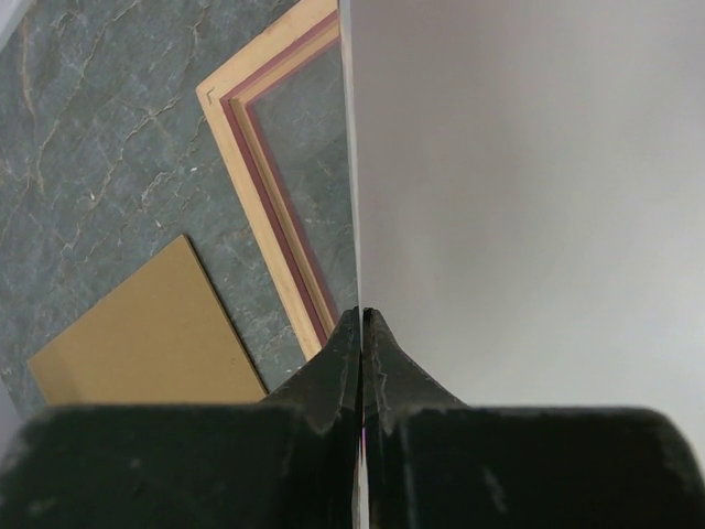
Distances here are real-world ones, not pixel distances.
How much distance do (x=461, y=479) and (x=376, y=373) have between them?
0.205 ft

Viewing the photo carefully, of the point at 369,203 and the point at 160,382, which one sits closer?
the point at 369,203

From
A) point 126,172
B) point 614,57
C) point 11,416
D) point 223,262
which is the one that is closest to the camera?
point 614,57

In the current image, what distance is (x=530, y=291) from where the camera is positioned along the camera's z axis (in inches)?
9.28

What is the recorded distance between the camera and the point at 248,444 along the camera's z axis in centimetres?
3.2

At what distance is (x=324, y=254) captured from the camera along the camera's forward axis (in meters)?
0.291

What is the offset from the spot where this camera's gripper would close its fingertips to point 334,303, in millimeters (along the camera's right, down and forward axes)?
(-14, 7, 145)

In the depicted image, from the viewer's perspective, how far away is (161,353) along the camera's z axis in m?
0.394

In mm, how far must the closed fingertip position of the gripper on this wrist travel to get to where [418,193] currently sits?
119

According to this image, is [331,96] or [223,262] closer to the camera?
[331,96]

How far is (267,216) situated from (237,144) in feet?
0.149

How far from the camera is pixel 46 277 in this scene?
459mm

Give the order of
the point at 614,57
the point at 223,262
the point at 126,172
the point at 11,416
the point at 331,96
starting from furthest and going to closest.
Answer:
the point at 11,416 → the point at 126,172 → the point at 223,262 → the point at 331,96 → the point at 614,57

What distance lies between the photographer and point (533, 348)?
24.0 cm

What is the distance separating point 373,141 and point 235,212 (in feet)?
0.381

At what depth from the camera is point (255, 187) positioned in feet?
0.925

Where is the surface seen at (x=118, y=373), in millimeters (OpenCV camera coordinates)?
(-210, 98, 433)

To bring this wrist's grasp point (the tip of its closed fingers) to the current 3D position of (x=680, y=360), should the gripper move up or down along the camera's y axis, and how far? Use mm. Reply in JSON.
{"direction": "down", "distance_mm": 27}

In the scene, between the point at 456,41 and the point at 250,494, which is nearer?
the point at 250,494

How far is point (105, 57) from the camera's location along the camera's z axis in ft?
1.154

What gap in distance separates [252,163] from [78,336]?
288 mm

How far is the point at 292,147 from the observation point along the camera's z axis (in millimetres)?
286

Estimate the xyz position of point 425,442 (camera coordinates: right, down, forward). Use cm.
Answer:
(0.5, 1.2, 3.2)

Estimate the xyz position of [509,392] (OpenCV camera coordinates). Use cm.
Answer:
(8.3, 6.8, 24.9)

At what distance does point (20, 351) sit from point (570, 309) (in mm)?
552

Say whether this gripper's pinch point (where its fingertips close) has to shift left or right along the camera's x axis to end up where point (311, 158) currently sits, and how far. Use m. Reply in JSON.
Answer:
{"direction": "left", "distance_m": 0.027}

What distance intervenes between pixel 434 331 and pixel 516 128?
113 mm
